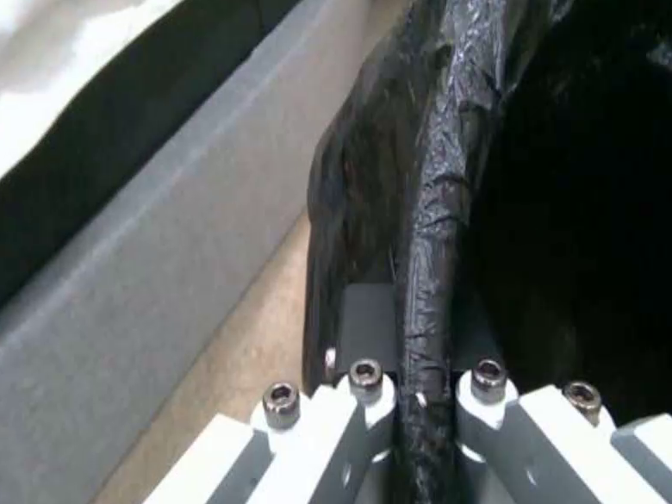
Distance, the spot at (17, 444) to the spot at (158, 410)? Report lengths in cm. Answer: 13.3
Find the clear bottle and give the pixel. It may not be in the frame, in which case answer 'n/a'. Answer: n/a
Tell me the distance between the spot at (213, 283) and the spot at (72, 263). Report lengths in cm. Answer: 15.8
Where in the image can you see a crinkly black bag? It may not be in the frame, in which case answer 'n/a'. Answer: (432, 238)
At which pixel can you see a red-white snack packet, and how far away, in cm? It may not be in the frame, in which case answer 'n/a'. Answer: n/a
